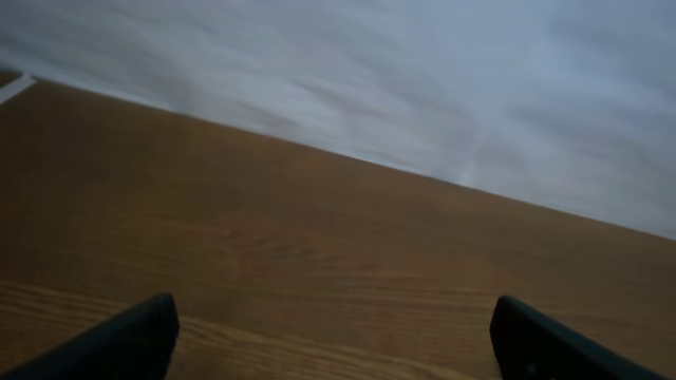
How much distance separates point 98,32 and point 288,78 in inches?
12.47

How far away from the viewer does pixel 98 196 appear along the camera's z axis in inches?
16.15

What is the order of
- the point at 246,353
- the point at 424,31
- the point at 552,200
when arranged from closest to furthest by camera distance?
the point at 246,353 < the point at 424,31 < the point at 552,200

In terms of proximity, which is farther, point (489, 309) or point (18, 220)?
point (489, 309)

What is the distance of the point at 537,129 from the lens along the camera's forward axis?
59.3cm

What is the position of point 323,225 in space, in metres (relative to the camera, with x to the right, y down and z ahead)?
(-0.009, 0.047, 0.472)

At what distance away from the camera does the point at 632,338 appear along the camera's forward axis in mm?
441

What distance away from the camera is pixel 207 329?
0.311 m

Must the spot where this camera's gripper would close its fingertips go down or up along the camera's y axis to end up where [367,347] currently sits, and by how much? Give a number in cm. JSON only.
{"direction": "down", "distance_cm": 11.9}

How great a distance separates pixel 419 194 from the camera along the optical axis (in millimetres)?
601

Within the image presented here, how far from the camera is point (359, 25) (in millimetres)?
524

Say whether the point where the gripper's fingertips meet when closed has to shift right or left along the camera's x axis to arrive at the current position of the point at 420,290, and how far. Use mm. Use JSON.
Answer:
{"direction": "right", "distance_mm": 110}

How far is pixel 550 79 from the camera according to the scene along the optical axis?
1.789ft

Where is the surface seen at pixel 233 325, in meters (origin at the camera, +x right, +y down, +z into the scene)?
(-0.091, 0.127, 0.321)

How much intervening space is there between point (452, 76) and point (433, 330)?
15.55 inches

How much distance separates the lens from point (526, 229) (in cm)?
59.6

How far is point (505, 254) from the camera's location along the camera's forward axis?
0.521 m

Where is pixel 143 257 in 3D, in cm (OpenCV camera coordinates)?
(-19.6, 6.9, 35.7)

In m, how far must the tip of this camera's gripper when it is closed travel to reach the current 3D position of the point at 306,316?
0.270

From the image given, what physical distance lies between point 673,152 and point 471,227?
39.6 centimetres

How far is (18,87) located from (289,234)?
1.734ft

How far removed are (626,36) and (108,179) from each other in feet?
2.491

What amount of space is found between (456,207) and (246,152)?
374 mm

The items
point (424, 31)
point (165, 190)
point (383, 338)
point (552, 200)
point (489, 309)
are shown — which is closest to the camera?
point (383, 338)

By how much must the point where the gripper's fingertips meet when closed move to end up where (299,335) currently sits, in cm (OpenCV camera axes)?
(-3.0, 10.4, 23.4)

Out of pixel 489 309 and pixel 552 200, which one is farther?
pixel 552 200

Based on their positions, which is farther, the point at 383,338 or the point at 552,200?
the point at 552,200
